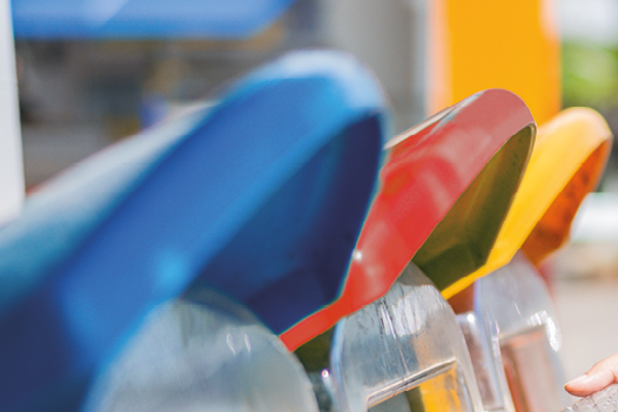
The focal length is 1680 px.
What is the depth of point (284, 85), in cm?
74.5
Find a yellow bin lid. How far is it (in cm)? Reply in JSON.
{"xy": [550, 189], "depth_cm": 111.2}
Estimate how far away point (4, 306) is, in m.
0.703
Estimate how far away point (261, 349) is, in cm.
81.6
